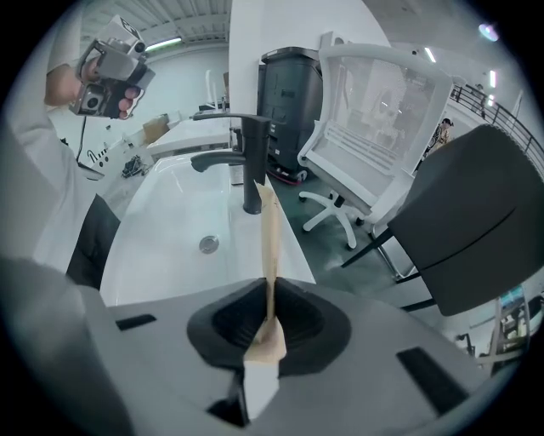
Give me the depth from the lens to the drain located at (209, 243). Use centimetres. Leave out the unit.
34.5
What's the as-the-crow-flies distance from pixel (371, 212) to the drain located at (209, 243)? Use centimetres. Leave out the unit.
55.0
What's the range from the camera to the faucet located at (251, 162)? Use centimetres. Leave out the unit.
18.5
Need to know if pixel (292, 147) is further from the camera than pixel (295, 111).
Yes.
